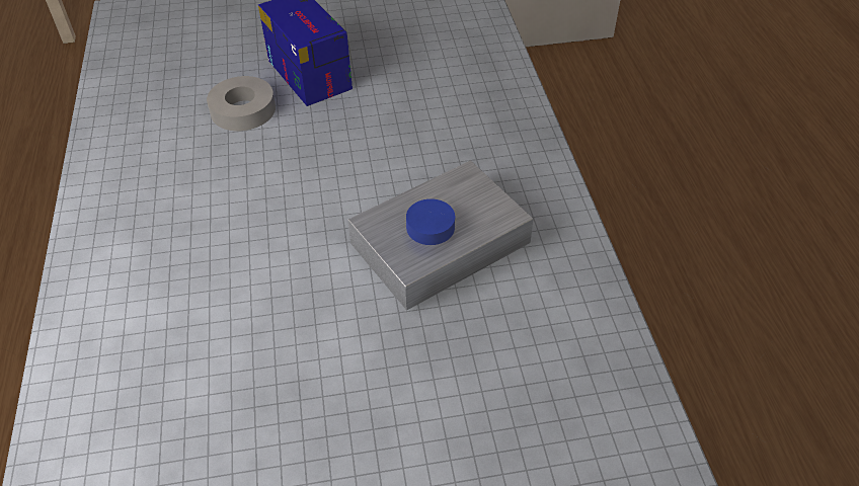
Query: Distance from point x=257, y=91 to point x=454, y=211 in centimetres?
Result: 28.2 centimeters
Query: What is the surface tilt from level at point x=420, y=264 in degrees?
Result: 0°
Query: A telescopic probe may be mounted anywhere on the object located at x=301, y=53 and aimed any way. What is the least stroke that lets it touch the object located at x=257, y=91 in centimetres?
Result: 2.5 centimeters
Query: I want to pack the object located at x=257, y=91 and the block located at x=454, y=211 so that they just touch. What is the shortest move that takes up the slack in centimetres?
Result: 19.8 centimeters
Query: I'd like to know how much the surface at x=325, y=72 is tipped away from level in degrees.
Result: 90°
